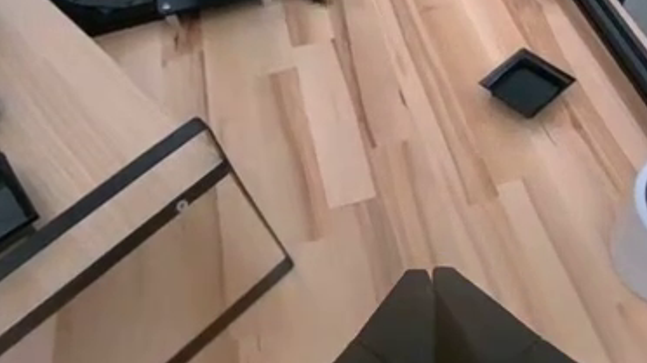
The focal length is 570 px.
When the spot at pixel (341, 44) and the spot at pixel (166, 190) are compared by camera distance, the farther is the spot at pixel (341, 44).
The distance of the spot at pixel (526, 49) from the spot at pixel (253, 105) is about 27 centimetres.
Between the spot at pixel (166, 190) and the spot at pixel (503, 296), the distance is 25 centimetres.
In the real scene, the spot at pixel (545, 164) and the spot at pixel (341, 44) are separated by 25 centimetres, point to point.
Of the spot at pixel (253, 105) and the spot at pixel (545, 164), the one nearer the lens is the spot at pixel (545, 164).
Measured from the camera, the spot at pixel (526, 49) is 51 centimetres away.
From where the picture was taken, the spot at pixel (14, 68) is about 41 centimetres away.
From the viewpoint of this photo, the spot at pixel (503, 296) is 40 centimetres away.
